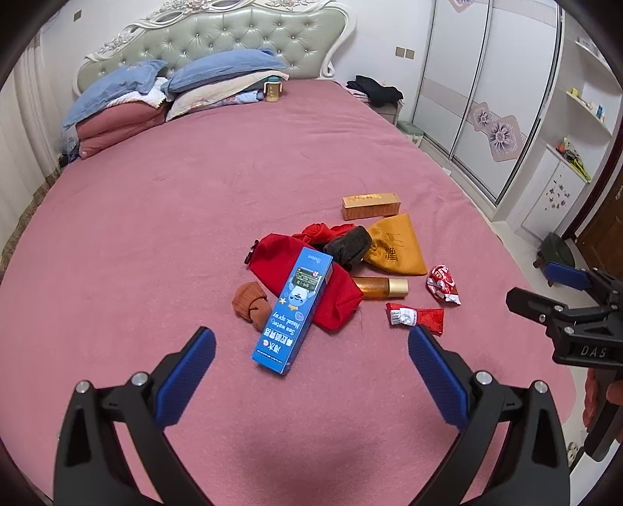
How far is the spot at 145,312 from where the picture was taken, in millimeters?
342 mm.
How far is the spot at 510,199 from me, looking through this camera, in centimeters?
118.0 cm.
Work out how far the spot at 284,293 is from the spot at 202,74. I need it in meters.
1.254 m.
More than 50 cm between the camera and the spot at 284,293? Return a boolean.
False
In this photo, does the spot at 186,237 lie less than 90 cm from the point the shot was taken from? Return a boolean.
True
